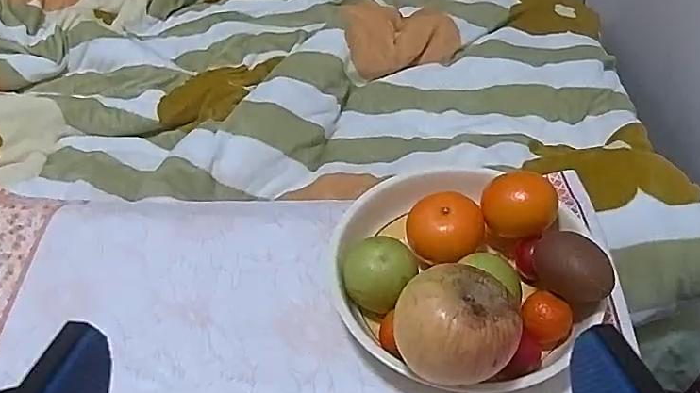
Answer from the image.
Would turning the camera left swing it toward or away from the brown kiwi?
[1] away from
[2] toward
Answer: 1
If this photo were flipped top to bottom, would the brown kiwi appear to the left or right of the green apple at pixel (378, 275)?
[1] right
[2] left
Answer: 1
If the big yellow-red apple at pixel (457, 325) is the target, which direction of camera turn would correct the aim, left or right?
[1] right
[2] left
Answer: 1
